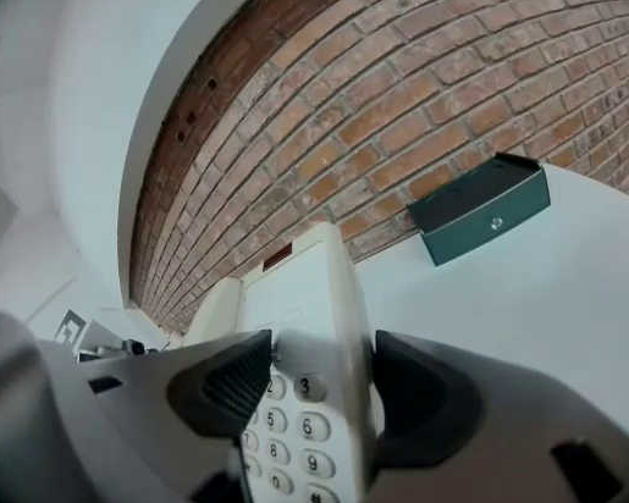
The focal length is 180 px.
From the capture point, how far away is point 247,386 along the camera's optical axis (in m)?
0.072

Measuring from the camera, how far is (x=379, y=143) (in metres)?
0.338

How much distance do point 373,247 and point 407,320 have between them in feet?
0.771

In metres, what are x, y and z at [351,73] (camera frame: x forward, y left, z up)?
(0.277, -0.072, 0.356)

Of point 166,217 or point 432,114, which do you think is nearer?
point 432,114

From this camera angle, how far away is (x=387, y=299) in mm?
334

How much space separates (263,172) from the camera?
445 mm

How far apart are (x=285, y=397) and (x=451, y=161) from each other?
465 mm

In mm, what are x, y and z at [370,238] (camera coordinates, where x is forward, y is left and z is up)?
(461, -144, 32)

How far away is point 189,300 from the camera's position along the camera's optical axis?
3.250ft

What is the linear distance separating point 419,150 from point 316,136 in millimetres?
223

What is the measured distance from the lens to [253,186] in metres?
0.473

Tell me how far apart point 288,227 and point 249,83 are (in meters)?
0.384

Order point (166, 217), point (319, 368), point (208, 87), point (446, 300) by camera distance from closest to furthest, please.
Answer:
point (319, 368), point (446, 300), point (208, 87), point (166, 217)

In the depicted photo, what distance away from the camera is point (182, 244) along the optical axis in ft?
2.342

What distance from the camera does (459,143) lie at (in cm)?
28.6

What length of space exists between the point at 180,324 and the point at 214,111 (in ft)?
5.370

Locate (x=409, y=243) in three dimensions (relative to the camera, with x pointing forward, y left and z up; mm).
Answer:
(403, -223, 18)

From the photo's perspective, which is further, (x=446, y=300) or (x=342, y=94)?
(x=342, y=94)

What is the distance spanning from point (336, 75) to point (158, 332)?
8.885 ft

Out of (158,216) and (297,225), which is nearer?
(297,225)

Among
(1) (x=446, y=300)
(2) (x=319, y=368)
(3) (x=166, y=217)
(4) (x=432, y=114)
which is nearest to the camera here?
(2) (x=319, y=368)

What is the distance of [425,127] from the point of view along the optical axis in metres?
0.293
